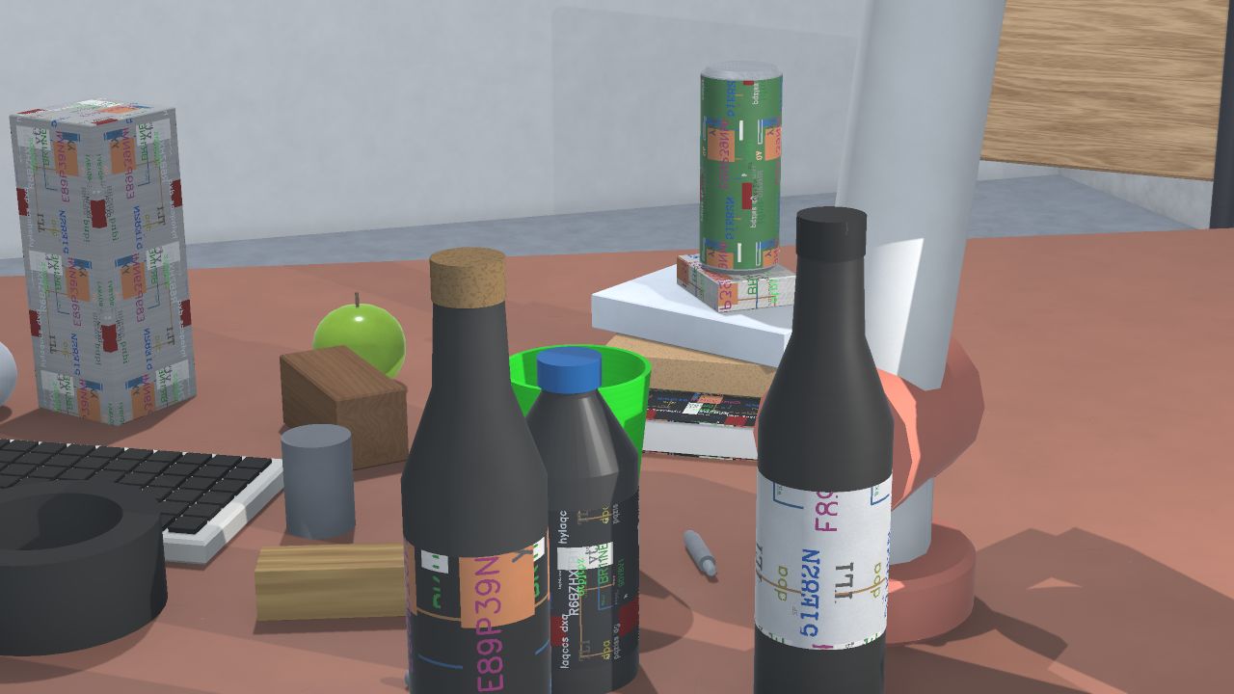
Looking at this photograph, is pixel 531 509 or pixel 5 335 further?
pixel 5 335

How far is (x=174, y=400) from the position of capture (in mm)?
1299

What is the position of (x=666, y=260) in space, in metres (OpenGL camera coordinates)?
(0.043, 0.074, -1.653)

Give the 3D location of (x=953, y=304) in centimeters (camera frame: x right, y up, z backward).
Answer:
(16.2, 2.1, -92.6)

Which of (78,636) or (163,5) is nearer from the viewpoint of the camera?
(78,636)

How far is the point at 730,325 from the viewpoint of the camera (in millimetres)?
1234

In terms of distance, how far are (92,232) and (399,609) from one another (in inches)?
15.26

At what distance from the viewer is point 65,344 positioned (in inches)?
49.76

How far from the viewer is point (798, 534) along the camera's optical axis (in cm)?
84.2

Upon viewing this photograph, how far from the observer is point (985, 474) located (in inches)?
45.95

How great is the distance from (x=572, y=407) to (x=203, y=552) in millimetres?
277

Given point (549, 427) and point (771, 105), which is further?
point (771, 105)

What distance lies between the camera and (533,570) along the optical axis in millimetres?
783

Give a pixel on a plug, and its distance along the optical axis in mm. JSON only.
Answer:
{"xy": [700, 552], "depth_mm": 1035}

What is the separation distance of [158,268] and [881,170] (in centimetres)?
56.8

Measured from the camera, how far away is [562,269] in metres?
1.628

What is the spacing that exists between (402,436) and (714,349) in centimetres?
21.1

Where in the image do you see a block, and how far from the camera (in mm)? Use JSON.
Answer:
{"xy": [330, 581], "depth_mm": 974}

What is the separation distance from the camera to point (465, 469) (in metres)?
0.762
